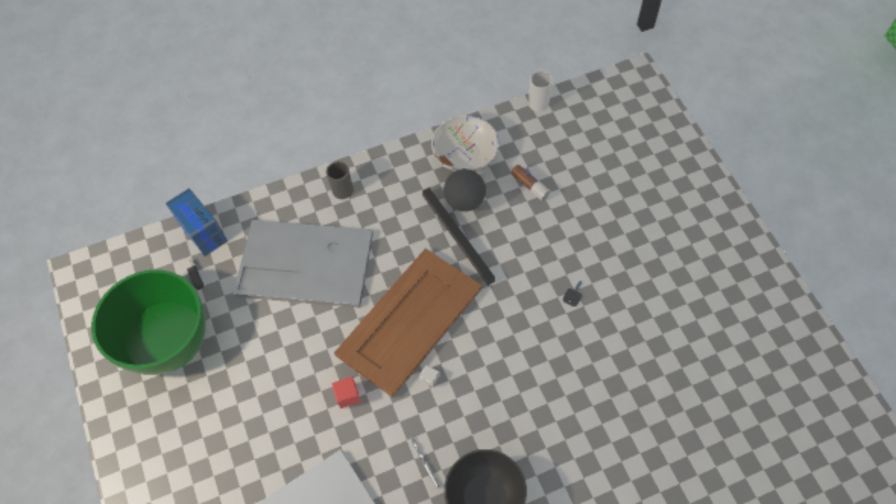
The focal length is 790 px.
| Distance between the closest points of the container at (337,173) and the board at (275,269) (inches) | 2.3 |
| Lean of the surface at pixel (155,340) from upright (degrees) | 90 |
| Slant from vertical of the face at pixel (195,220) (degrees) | 90 |
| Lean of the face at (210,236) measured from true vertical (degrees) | 1 |
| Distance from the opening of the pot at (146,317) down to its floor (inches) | 2.6 |
